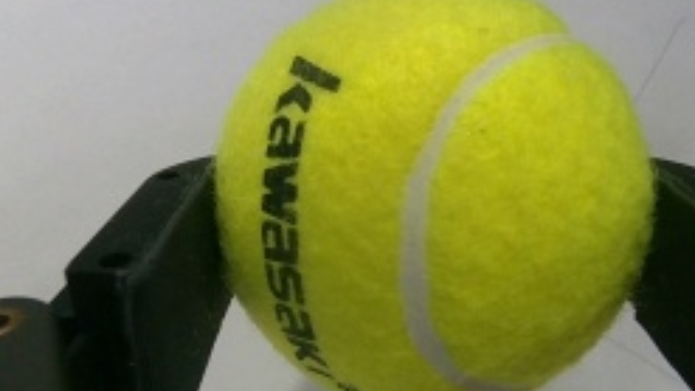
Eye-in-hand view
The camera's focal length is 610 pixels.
I need the width of the tennis ball. In inches, please.
=> 2.1
Need depth of the tennis ball from the camera. In inches, please.
=> 2.5
